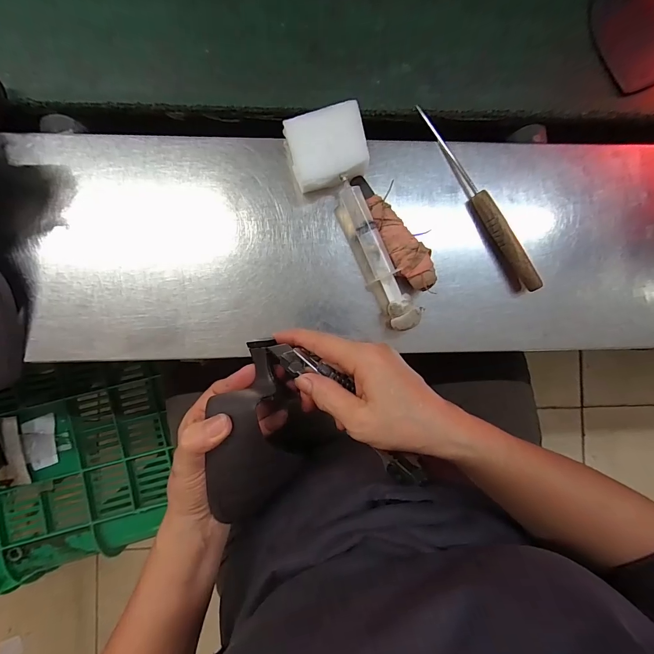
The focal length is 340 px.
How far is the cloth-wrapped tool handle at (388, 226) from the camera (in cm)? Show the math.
Edge pixels: (361, 176), (422, 291)
Physical size ≈ 11.6 cm
Size in pixels = sqrt((422 - 361)^2 + (291 - 176)^2) = 130 px
Depth = focal length * physical size / size in pixels = 340 * 11.6 / 130 = 30.3 cm
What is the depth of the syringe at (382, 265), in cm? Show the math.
Edge pixels: (339, 189), (410, 328)
Physical size ≈ 13.6 cm
Size in pixels = sqrt((410 - 339)^2 + (328 - 189)^2) = 156 px
Depth = focal length * physical size / size in pixels = 340 * 13.6 / 156 = 29.6 cm
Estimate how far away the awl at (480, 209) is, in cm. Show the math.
Edge pixels: (418, 105), (531, 292)
Physical size ≈ 20.0 cm
Size in pixels = sqrt((531 - 418)^2 + (292 - 105)^2) = 218 px
Depth = focal length * physical size / size in pixels = 340 * 20.0 / 218 = 31.2 cm
